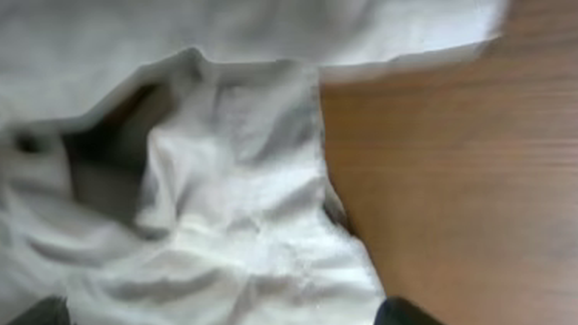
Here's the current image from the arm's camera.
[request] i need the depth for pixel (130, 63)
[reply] 0.19 metres
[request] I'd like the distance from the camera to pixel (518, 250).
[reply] 0.18 metres
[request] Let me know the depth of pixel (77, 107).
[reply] 0.20 metres
